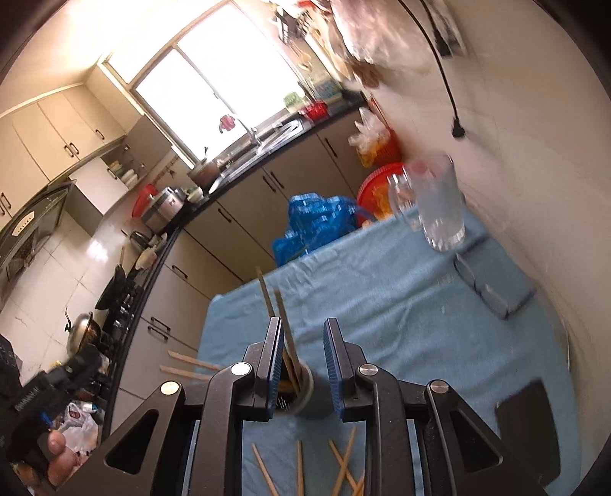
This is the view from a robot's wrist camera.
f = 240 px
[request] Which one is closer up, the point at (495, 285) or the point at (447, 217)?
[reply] The point at (495, 285).
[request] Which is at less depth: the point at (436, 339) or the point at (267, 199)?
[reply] The point at (436, 339).
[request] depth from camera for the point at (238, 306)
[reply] 22.8 in.
